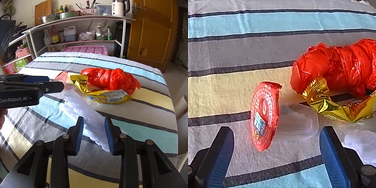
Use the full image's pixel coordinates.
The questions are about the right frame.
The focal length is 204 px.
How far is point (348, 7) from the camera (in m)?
0.324
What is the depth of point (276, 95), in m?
0.128
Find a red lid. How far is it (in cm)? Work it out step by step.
Location: (267, 121)
Endpoints: (262, 150), (267, 81)
Apparent span = sqrt((267 - 262)^2 + (150 - 81)^2) = 69 px
Actual span ≈ 4.7 cm
Depth = focal length * actual span / apparent span = 204 * 4.7 / 69 = 13.9 cm
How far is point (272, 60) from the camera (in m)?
0.211
